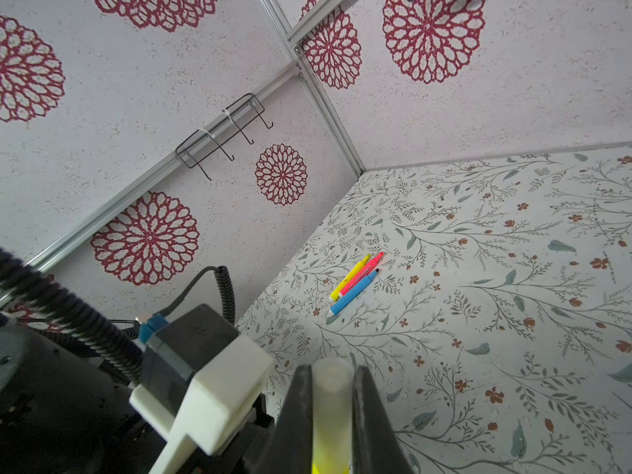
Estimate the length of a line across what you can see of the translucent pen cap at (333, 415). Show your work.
Actual size ~ 1.0 cm
Opposite edges: (312, 415), (352, 415)
Size in the image = 352 - 312 = 40 px
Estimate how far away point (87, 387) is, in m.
0.152
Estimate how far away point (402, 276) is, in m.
0.481
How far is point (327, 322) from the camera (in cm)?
50.7
